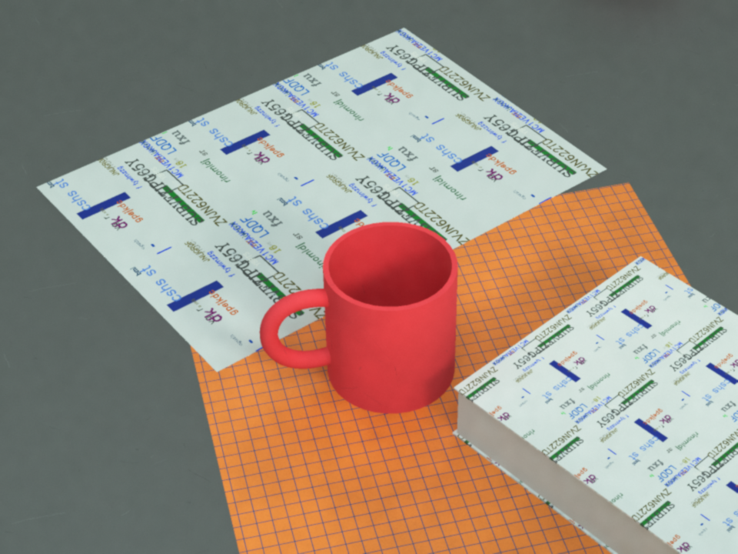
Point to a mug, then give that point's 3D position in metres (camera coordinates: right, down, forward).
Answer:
(375, 338), at (0.003, 0.032, 0.826)

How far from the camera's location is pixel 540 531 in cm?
80.0

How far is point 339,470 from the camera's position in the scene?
83.2 centimetres

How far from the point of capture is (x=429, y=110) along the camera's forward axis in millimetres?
1069

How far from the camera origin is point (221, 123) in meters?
1.062

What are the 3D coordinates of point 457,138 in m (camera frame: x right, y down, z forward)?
(0.058, -0.091, 1.046)

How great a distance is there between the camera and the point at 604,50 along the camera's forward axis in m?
1.121

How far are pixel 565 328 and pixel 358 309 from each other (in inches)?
4.70

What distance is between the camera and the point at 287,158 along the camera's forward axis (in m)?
1.032

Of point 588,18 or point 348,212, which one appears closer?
point 348,212

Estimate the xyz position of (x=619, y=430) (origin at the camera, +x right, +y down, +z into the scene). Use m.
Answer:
(0.126, 0.077, 0.803)

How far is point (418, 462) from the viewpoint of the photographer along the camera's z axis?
2.740 feet

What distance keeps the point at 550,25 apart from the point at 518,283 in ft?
0.918

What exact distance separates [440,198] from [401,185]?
0.028 meters

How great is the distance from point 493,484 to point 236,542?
0.135 meters

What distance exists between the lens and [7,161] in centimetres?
103.4

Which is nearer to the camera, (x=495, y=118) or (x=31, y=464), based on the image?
(x=31, y=464)

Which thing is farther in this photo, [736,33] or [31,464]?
[736,33]
